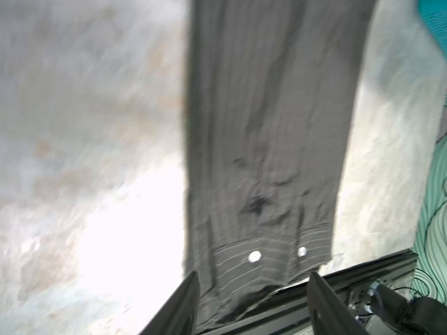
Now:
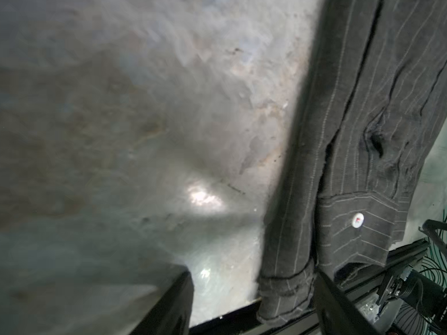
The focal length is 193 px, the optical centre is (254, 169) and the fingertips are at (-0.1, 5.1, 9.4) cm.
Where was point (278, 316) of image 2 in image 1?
[198, 325]
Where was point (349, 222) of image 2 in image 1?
[246, 259]
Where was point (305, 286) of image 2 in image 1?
[209, 304]
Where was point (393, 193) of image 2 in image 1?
[285, 233]
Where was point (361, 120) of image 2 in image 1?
[230, 200]
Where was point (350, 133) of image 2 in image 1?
[224, 208]
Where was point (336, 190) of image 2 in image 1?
[225, 241]
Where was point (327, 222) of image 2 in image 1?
[219, 263]
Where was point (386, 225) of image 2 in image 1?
[285, 255]
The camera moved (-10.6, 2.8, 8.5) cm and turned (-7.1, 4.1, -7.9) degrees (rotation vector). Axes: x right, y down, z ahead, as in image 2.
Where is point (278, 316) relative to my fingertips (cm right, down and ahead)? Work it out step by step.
In image 1: (198, 325)
Lens distortion: small
Corrected for the turn = (198, 325) rotated by (7.1, -4.1, 7.9) degrees = (170, 283)
Parallax in x = 170 - 278 = -108 px
Pixels from centre = 170 - 254 = -84 px
Depth = (focal length * move right - pixels from centre * move ahead) / parallax = (193 * (-10.6) - (-84) * 8.5) / (-108) = (-2045.8 - (-714)) / (-108) = -1331.8 / (-108) = 12.3 cm
Right of the camera ≈ 1.6 cm
Down from the camera ≈ 8.8 cm
From the fingertips = (right, down, depth) - fingertips = (1.6, 8.8, 12.3) - (-0.1, 5.1, 9.4) = (1.7, 3.7, 2.9) cm
Between the fingers? no
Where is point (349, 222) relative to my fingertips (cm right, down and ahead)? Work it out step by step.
In image 1: (246, 259)
Lens distortion: small
Corrected for the turn = (246, 259) rotated by (7.1, -4.1, 7.9) degrees = (223, 229)
Parallax in x = 223 - 349 = -126 px
Pixels from centre = 223 - 254 = -31 px
Depth = (focal length * move right - pixels from centre * move ahead) / parallax = (193 * (-10.6) - (-31) * 8.5) / (-126) = (-2045.8 - (-263.5)) / (-126) = -1782.3 / (-126) = 14.1 cm
Right of the camera ≈ 7.0 cm
Down from the camera ≈ 3.7 cm
From the fingertips = (right, down, depth) - fingertips = (7.0, 3.7, 14.1) - (-0.1, 5.1, 9.4) = (7.1, -1.4, 4.7) cm
Between the fingers? no
